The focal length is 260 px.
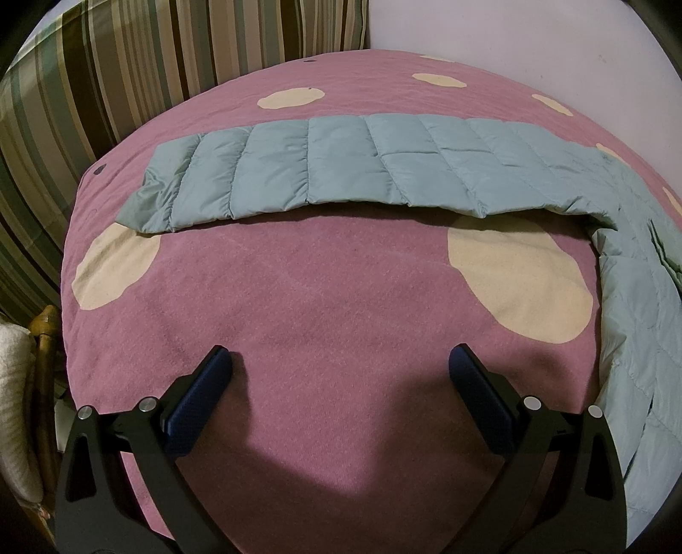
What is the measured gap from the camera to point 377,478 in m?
0.078

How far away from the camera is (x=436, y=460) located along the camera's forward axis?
0.080 meters

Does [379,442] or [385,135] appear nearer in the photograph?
[379,442]

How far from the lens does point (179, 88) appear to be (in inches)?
17.42

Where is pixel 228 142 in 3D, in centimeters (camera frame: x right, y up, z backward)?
(-10.2, 12.0, -19.7)

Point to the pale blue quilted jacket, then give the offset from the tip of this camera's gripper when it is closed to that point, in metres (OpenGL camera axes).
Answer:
(333, 166), offset (-0.006, 0.112, -0.043)

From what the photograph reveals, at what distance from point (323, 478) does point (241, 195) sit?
0.547 ft

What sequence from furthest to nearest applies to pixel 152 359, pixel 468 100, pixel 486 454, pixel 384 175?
pixel 468 100 → pixel 384 175 → pixel 152 359 → pixel 486 454

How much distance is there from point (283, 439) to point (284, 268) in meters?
0.085

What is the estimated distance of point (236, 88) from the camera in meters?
0.418

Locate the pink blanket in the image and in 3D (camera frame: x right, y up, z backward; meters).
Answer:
(323, 298), at (-0.009, -0.010, -0.126)

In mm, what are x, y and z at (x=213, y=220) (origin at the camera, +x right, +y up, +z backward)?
(-85, 37, -156)

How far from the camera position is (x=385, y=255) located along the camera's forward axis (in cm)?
13.9

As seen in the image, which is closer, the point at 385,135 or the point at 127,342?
the point at 127,342

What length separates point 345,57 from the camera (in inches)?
21.39

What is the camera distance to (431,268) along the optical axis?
0.134 metres

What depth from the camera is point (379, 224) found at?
0.499 ft

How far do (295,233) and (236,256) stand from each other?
37 millimetres

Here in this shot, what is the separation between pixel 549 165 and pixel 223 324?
0.280 meters
